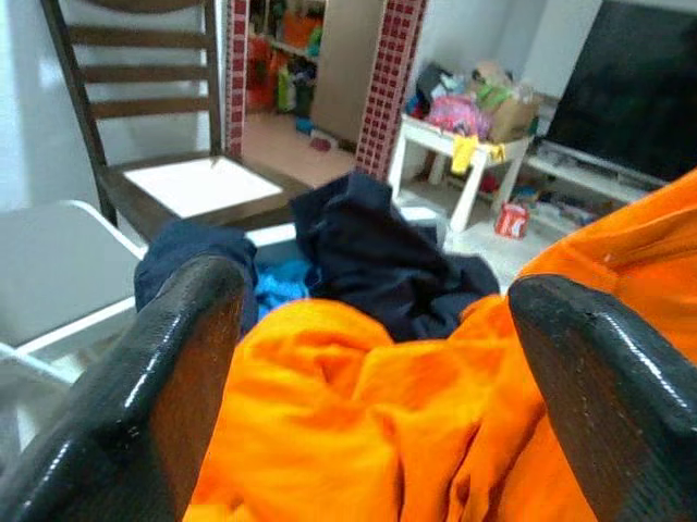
Depth-wise, of the spot at pixel x=567, y=295 and the spot at pixel x=254, y=303, the nearer is the spot at pixel x=567, y=295.
Of the spot at pixel x=627, y=424 and the spot at pixel x=113, y=165, the one nearer the lens is the spot at pixel x=627, y=424.
A straight line from the spot at pixel x=110, y=357 to the spot at pixel x=567, y=295 would be 8 cm long.
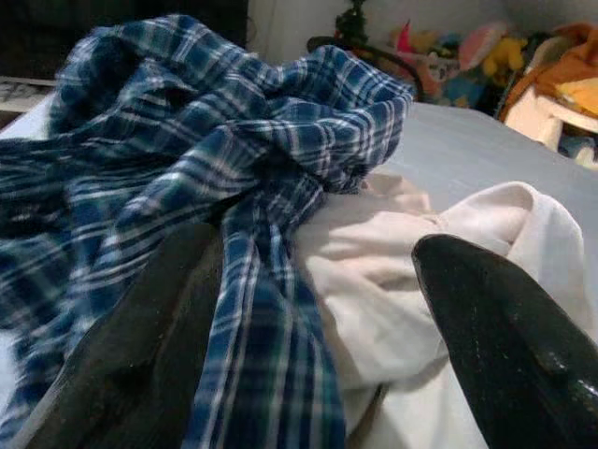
Depth-wise, of the spot at pixel x=18, y=388 and the spot at pixel x=62, y=151, the nearer is the spot at pixel x=18, y=388.
Of the spot at pixel x=429, y=342 and the spot at pixel x=376, y=211, the one nearer the lens is the spot at pixel x=429, y=342.
A straight line from the spot at pixel x=100, y=73 to the spot at pixel x=62, y=151 would be 6 cm long.
